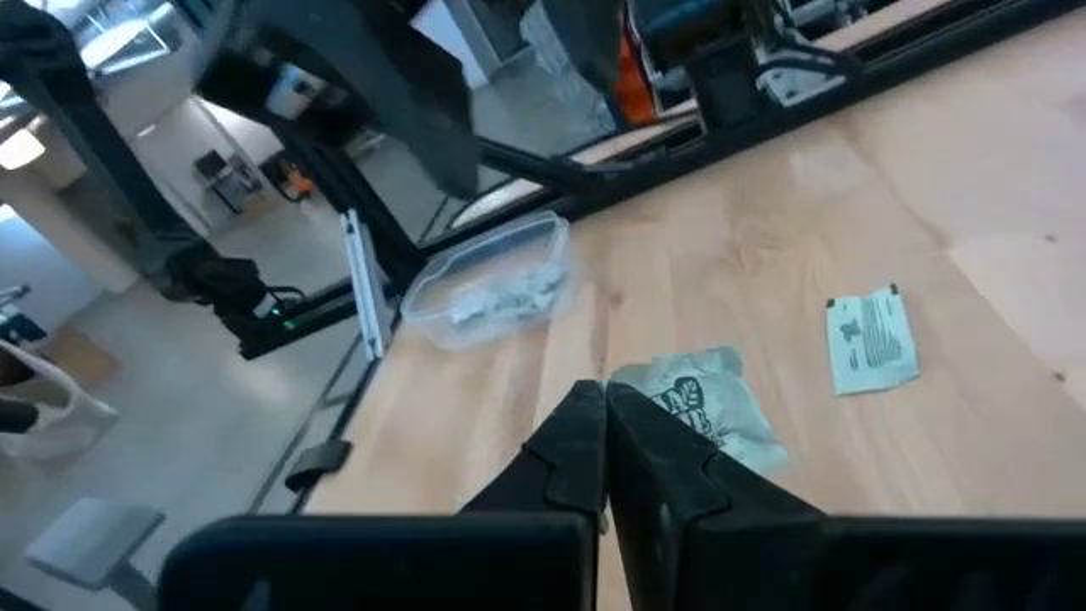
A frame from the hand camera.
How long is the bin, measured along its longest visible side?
About 13.7 centimeters.
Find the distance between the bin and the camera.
About 41.5 centimeters.
